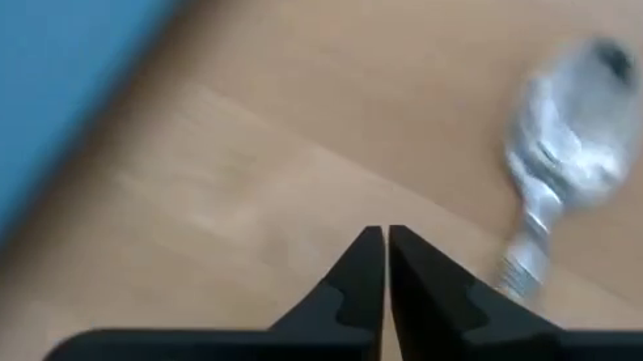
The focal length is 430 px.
1. Quick one: depth of the surface at (x=439, y=107)? A rough figure will do. Spell it out.
Sixteen centimetres.
2. depth of the surface at (x=639, y=72)
A rough figure will do. Spell it out.
Sixteen centimetres.
3. How far is the surface at (x=101, y=229) from me, looking through this camera? A rough figure will do. Spell it out.
Sixteen centimetres.
4. Find the distance between the surface at (x=252, y=120) and the camera. A rough figure will do. Spell it out.
Seventeen centimetres.
5. I want to know how far the surface at (x=131, y=322) is from the camera. A rough figure will do. Spell it out.
Fifteen centimetres.
6. What's the range from the camera to the surface at (x=21, y=279)? A rough figure will do. Spell it out.
Sixteen centimetres.
